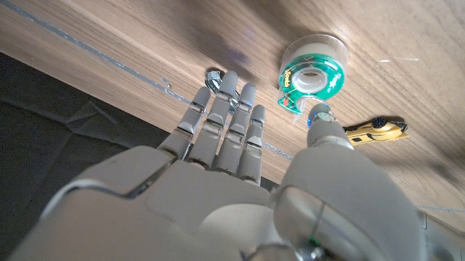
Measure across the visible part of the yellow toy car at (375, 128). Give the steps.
Actual size ≈ 2.7 cm
Opposite edges: (374, 118), (377, 141)
Size in the image = √((377 - 374)² + (141 - 118)²) = 23 px
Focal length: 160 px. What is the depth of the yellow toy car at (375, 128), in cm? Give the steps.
Depth = focal length · actual size / size in the image = 160 · 2.7 / 23 = 18.8 cm
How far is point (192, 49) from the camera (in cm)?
19.2
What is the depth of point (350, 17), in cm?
11.7
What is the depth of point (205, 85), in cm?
24.4
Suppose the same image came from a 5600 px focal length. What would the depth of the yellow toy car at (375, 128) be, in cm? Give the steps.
Depth = focal length · actual size / size in the image = 5600 · 2.7 / 23 = 657.4 cm
